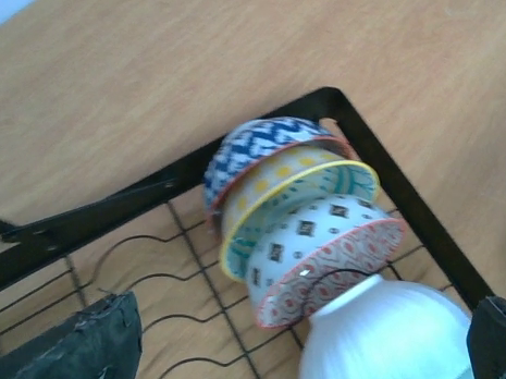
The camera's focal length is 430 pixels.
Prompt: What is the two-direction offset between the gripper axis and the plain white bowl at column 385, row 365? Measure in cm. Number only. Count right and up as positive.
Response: 4.1, -11.0

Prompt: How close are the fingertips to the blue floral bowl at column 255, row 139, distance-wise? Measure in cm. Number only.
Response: 18.5

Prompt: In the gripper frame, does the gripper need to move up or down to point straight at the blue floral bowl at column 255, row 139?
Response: down

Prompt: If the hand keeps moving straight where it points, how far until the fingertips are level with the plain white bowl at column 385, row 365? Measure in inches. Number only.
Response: 3.1

